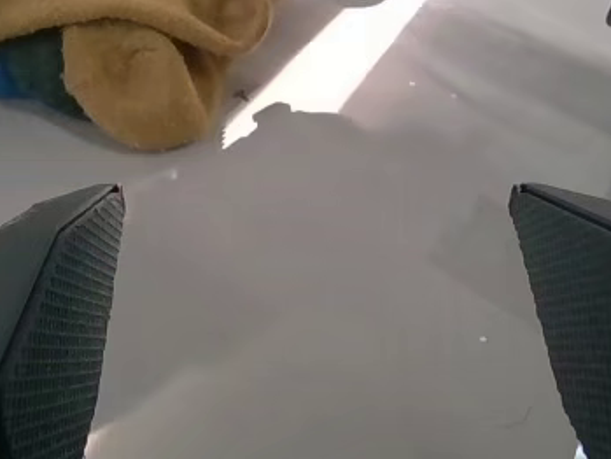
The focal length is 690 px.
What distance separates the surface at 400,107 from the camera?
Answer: approximately 13.5 in
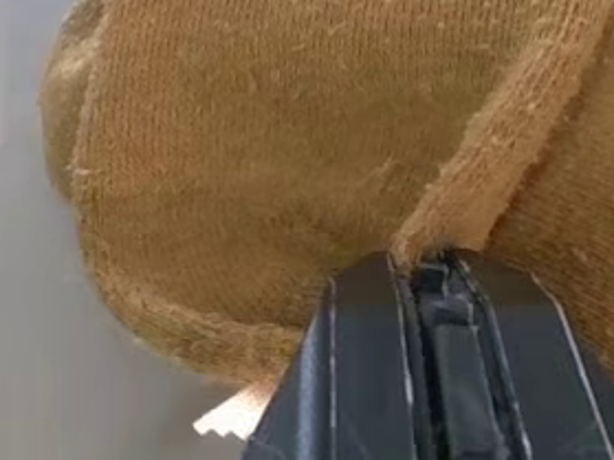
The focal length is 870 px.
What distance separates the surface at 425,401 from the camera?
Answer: approximately 2.7 in
